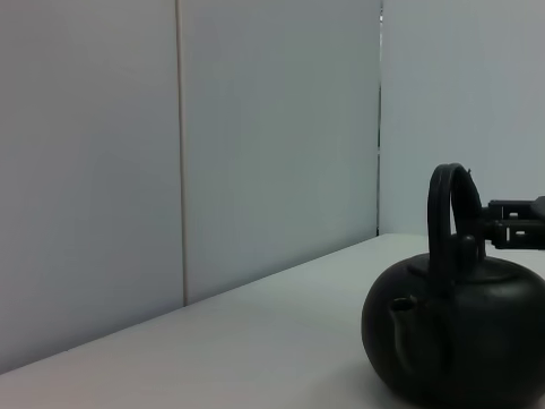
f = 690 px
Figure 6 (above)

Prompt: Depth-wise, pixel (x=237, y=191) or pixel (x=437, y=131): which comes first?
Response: Pixel (x=237, y=191)

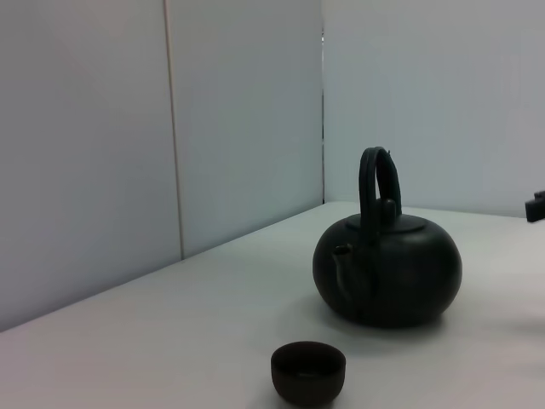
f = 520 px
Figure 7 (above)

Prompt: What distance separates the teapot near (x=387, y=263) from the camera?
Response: Approximately 42.9 cm

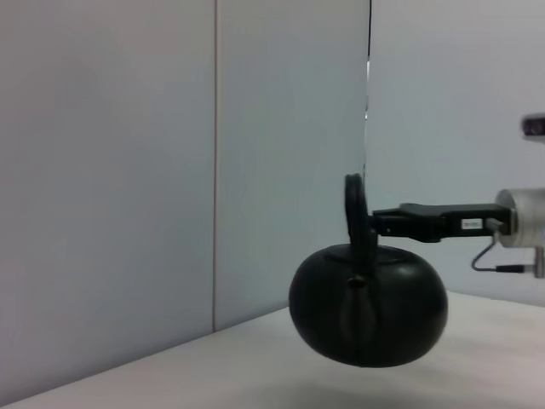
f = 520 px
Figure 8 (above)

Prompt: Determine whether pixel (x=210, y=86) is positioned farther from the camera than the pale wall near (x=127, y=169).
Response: Yes

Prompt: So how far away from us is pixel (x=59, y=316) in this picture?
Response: Approximately 49.9 cm

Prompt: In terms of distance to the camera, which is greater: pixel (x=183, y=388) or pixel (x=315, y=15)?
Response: Pixel (x=315, y=15)

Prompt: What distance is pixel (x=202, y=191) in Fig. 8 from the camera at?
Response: Approximately 63.1 cm

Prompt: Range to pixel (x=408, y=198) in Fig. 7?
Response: Approximately 92.4 cm

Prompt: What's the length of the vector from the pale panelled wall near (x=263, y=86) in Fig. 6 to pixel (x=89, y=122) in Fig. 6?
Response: Approximately 23.2 cm

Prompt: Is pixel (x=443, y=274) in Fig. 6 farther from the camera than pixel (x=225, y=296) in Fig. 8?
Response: No

